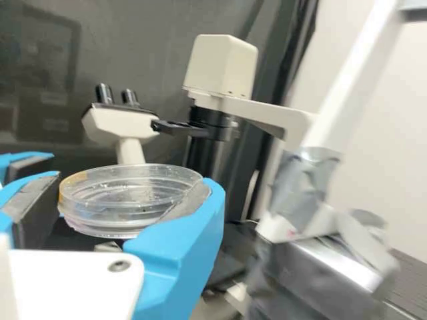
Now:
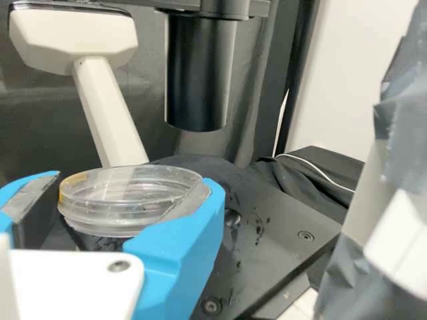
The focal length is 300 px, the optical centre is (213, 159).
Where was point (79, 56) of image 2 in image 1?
[123, 137]
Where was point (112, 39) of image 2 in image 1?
[144, 129]
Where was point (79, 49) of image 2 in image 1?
[124, 133]
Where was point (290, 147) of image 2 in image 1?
[255, 215]
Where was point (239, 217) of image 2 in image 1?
hidden
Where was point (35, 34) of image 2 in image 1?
[102, 123]
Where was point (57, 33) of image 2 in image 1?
[115, 123]
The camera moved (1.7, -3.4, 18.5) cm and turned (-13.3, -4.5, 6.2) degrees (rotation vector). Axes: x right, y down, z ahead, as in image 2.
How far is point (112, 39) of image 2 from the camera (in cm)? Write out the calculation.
Same point in image 1: (144, 129)
Lens distortion: small
Corrected for the turn = (144, 129) rotated by (13.3, 4.5, -6.2) degrees = (159, 64)
Disparity in x = 159 − 112 = 47 px
Pixels from centre = 159 − 213 = -54 px
Depth = (focal length × move right − pixels from centre × move ahead) ÷ disparity = (300 × 1.7 − (-54) × 18.5) ÷ 47 = (510 − (-999)) ÷ 47 = 1509 ÷ 47 = 32.1 cm
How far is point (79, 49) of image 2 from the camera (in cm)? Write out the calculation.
Same point in image 1: (124, 133)
Lens distortion: small
Corrected for the turn = (124, 133) rotated by (13.3, 4.5, -6.2) degrees = (140, 70)
Disparity in x = 140 − 79 = 61 px
Pixels from centre = 140 − 213 = -73 px
Depth = (focal length × move right − pixels from centre × move ahead) ÷ disparity = (300 × 1.7 − (-73) × 18.5) ÷ 61 = (510 − (-1350.5)) ÷ 61 = 1860.5 ÷ 61 = 30.5 cm
